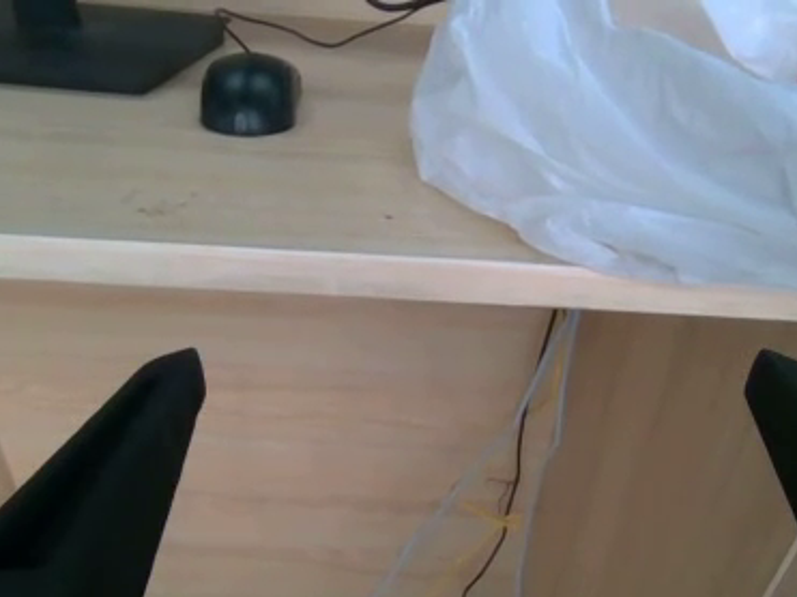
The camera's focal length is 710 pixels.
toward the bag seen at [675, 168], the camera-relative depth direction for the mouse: closer
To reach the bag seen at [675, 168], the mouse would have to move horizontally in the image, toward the right.
